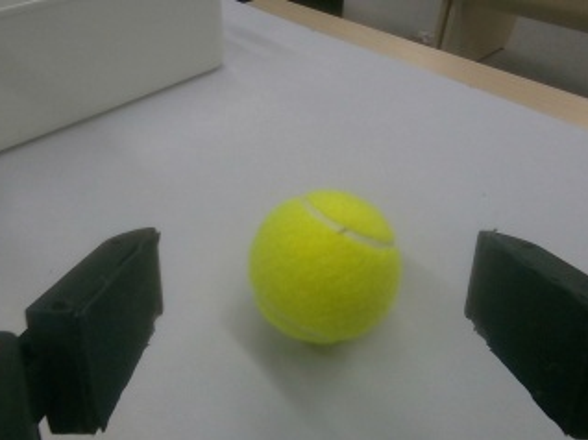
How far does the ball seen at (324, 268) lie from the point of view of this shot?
The depth is 15.3 centimeters.

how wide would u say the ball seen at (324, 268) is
6.2 centimeters or so.

